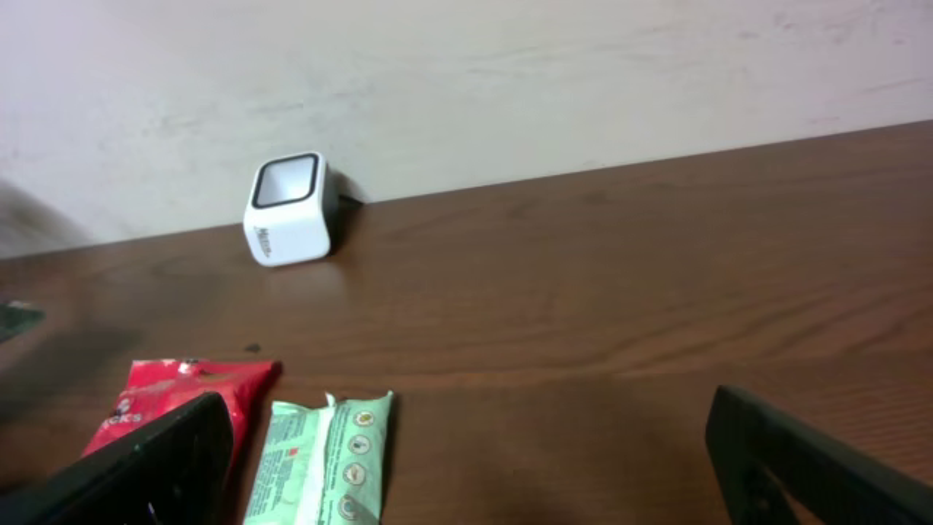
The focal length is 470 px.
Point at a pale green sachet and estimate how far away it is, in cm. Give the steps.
Location: (318, 474)
Edge pixels: (261, 458), (381, 458)
Span in the image = 381 - 261 = 120 px
Actual span ~ 7.0 cm
Depth = focal length * actual span / span in the image = 470 * 7.0 / 120 = 27.4 cm
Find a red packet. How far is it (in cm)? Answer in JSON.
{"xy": [169, 381], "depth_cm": 34.0}
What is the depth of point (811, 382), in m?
0.278
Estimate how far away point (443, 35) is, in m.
0.526
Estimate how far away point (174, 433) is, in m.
0.077
